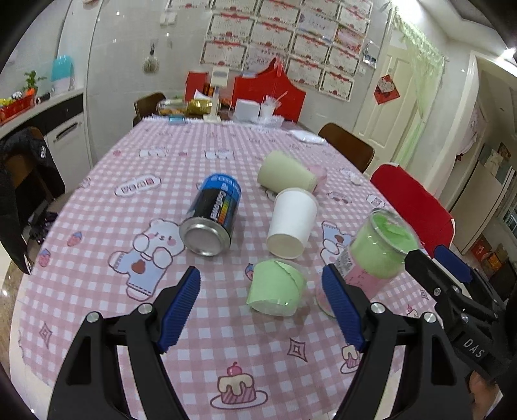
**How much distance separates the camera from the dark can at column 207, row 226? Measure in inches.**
~8.5 inches.

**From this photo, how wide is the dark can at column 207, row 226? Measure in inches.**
~2.3 inches.

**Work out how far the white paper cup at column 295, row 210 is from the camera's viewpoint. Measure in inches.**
~10.7 inches.

